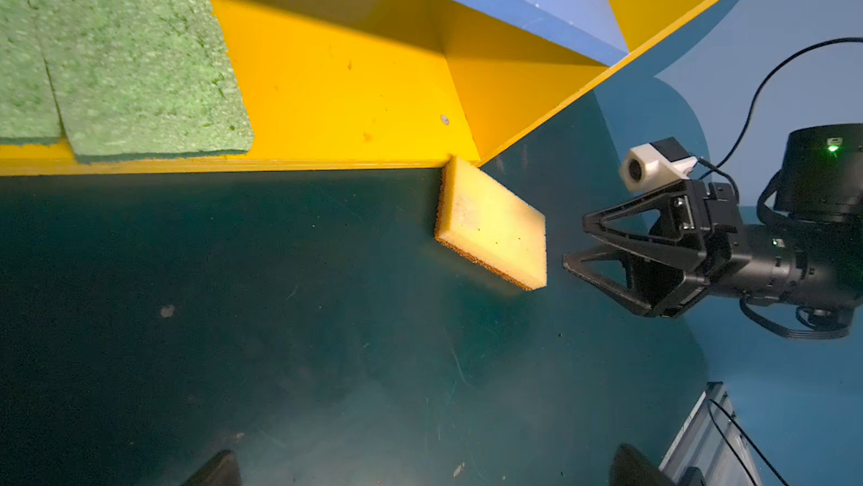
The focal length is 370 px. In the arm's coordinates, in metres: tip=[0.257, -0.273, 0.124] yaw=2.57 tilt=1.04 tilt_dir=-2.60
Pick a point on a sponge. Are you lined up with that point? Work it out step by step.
Sponge: pixel (489, 224)
Going straight down, the gripper lands at: (275, 448)
Error right in the image ≈ 0.140 m
Error up in the image ≈ 0.146 m
Image right, in the arm's axes = (cos(yaw), sin(yaw)) = (cos(2.57), sin(2.57)) = (-0.841, 0.541)
Image up, in the arm's axes = (-sin(yaw), cos(yaw)) = (-0.541, -0.841)
Move = error right * image right + error up * image up = 0.140 * (-0.841, 0.541) + 0.146 * (-0.541, -0.841) = (-0.197, -0.047) m
Goal = tip + move = (0.257, -0.273) + (-0.197, -0.047) = (0.060, -0.320) m
Length of the move = sqrt((-0.197)^2 + (-0.047)^2) = 0.203 m
Lined up (within 0.02 m)? 0.203 >= 0.02, so no
